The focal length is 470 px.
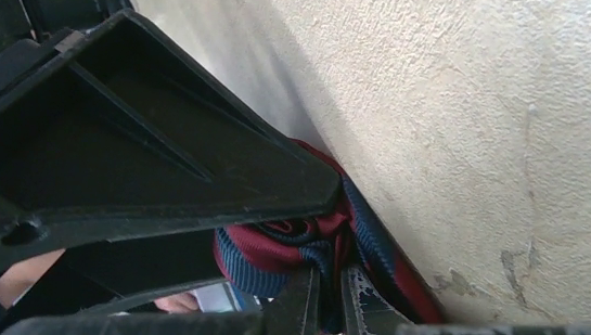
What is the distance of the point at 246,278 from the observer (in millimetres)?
146

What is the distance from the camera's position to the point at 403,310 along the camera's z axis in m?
0.12

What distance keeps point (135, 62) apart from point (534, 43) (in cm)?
11.6

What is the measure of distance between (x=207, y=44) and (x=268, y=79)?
7.7 cm

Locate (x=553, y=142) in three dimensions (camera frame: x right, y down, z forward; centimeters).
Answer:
(4.0, -0.4, 6.9)

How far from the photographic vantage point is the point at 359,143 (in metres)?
0.13

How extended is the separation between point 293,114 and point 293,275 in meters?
0.06

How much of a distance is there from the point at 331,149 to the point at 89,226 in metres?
0.07

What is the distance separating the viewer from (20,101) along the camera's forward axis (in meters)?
0.12

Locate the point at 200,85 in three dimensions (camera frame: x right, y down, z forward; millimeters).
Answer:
(-28, -24, 141)

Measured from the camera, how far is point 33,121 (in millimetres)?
127

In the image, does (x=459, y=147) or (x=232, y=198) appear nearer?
(x=459, y=147)

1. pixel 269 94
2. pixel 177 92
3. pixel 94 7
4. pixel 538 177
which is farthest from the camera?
pixel 94 7

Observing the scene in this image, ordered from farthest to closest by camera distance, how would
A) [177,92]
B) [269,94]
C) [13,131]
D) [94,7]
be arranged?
[94,7] > [269,94] > [177,92] > [13,131]

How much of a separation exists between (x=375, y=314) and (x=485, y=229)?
0.093ft

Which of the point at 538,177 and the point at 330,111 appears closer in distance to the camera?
the point at 538,177

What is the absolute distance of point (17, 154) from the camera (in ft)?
0.42

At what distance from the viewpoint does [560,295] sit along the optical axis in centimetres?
8.0

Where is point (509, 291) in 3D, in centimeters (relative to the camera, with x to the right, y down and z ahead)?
(4.3, 2.5, 9.3)

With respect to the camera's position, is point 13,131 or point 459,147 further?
point 13,131

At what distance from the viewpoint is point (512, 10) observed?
68 mm

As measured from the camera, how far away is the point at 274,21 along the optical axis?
0.15m

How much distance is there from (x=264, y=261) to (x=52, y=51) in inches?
3.41
